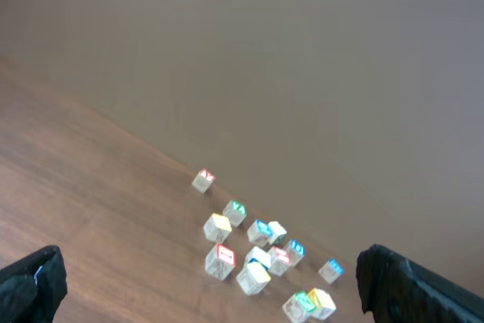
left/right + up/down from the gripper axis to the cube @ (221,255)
The in-plane displacement from the gripper axis to the cube @ (221,255) amounts to 0.2 inches right and 9.3 inches down.
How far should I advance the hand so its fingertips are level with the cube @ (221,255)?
The axial distance from the jaws to the cube @ (221,255) is 9.5 inches.
